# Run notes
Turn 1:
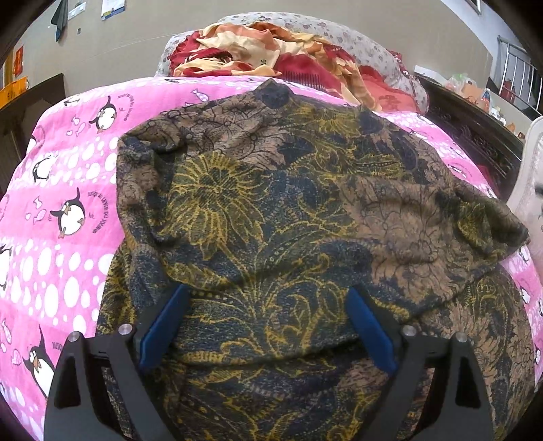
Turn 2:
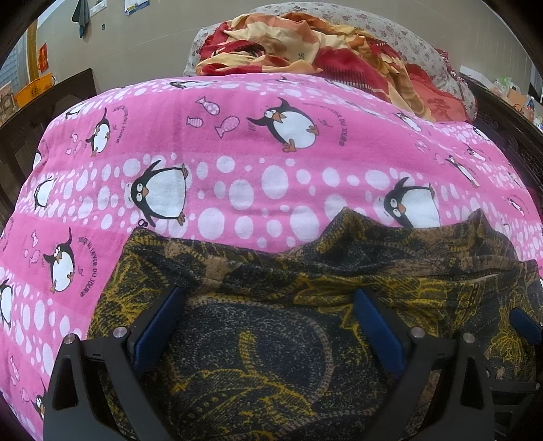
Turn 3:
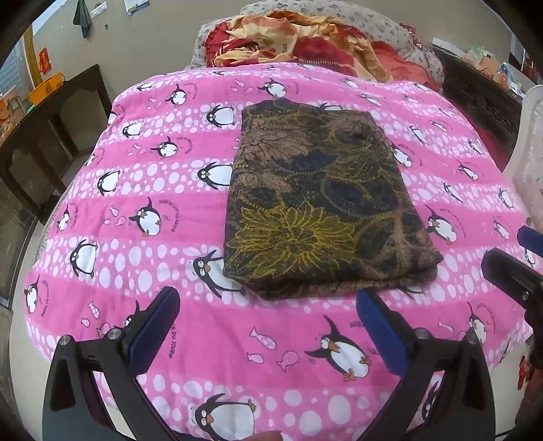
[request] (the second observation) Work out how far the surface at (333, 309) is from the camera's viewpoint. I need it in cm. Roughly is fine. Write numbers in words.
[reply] ten centimetres
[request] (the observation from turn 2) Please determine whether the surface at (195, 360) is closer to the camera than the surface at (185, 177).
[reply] yes
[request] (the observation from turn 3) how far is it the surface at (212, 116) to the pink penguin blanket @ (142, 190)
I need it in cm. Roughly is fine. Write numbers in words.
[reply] eighteen centimetres
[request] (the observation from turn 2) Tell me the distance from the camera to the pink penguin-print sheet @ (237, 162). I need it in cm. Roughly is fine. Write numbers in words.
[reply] fourteen centimetres
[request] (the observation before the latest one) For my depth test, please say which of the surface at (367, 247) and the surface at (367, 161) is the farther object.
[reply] the surface at (367, 161)
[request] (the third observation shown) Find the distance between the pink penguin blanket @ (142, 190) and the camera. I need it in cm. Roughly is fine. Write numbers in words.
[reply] twenty-five centimetres
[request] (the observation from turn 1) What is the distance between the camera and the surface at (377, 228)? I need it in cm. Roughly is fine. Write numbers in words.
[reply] fifteen centimetres
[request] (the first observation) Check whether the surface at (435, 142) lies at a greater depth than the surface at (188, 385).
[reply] yes
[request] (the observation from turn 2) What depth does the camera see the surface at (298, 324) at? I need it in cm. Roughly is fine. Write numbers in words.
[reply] nine centimetres
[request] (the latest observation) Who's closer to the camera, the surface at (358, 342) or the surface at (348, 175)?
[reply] the surface at (358, 342)
